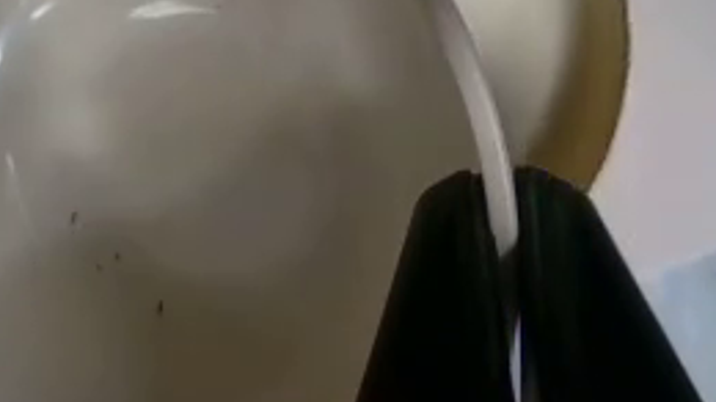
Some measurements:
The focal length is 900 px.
(1) How far away from the viewer does the surface at [163, 337] sit?
Solution: 20 centimetres
(2) Estimate, in the real 3D scene, the distance from the surface at [232, 249] to the surface at [345, 42].
Solution: 5 centimetres
(3) Let me know the depth of the surface at [180, 218].
Solution: 20 centimetres
